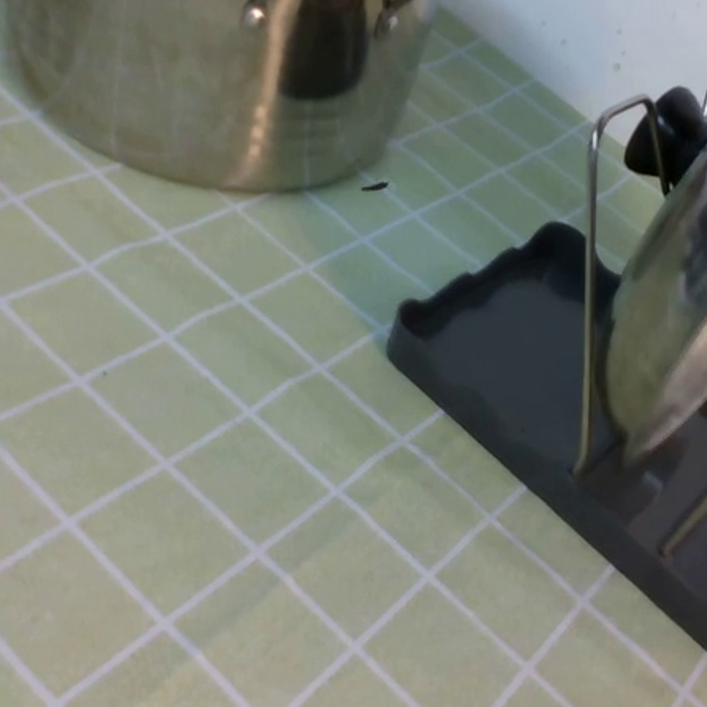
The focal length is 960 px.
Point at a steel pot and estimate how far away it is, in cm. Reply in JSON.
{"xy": [214, 65], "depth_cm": 41.3}
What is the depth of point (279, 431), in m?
0.39
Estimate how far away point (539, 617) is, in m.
0.37
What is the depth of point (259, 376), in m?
0.40
